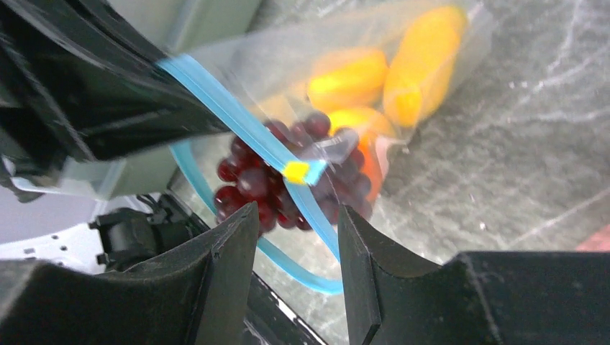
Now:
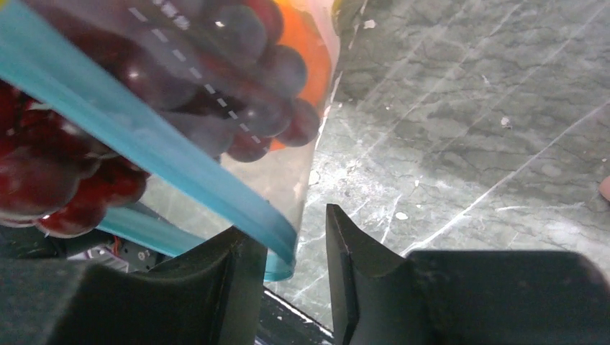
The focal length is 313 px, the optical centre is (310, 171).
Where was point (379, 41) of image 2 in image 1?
[410, 161]
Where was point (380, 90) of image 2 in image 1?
[406, 191]
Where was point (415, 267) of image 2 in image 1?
on the gripper
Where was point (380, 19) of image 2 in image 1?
[412, 149]
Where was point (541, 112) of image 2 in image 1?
[504, 224]
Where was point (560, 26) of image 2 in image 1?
[516, 176]
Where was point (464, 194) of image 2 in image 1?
hidden
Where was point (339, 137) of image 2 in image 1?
[375, 216]
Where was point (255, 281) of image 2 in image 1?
on the gripper
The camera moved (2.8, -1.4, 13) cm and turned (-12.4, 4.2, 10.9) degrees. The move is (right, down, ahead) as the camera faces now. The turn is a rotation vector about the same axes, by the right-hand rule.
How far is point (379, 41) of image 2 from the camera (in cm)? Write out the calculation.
Same point in image 1: (410, 161)
Lens distortion: small
Corrected for the turn = (410, 161) rotated by (12.4, -4.2, -10.9) degrees = (378, 76)
Parallax in y = 76 - 41 = 35 px
Pixels from centre = 76 - 171 = -95 px
Depth = (focal length × move down - pixels from centre × move ahead) / parallax = (313 × (-1.4) - (-95) × 13) / 35 = (-438.2 - (-1235)) / 35 = 796.8 / 35 = 22.8 cm
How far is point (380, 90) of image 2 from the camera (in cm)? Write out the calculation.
Same point in image 1: (406, 191)
Lens distortion: small
Corrected for the turn = (406, 191) rotated by (12.4, -4.2, -10.9) degrees = (378, 107)
Parallax in y = 107 - 90 = 17 px
Pixels from centre = 107 - 171 = -64 px
Depth = (focal length × move down - pixels from centre × move ahead) / parallax = (313 × (-1.4) - (-64) × 13) / 17 = (-438.2 - (-832)) / 17 = 393.8 / 17 = 23.2 cm
